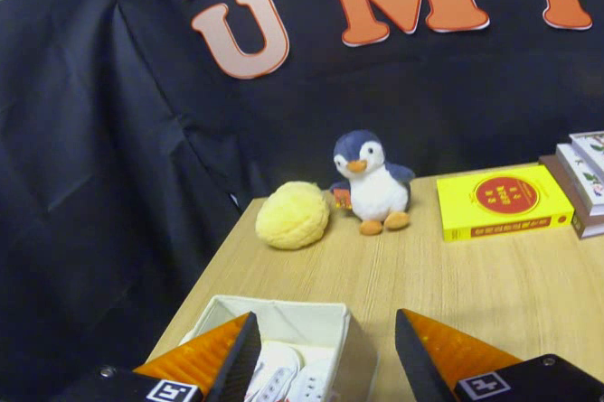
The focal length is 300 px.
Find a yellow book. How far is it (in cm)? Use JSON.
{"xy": [502, 201], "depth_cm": 49.2}
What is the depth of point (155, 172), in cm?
89.0
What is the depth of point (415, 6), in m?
0.51
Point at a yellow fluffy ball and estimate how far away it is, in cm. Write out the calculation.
Position in the image: (292, 215)
Opposite edges: (261, 207), (328, 225)
Size in the image = sqrt((328 - 261)**2 + (225 - 207)**2) = 69 px
Physical size ~ 14.3 cm
Distance from the camera = focal length * physical size / size in the image = 300 * 14.3 / 69 = 62.2 cm
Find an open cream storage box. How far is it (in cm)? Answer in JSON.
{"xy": [344, 366], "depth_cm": 23.5}
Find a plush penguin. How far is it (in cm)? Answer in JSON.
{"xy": [372, 182], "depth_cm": 56.8}
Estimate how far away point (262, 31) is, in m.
0.67
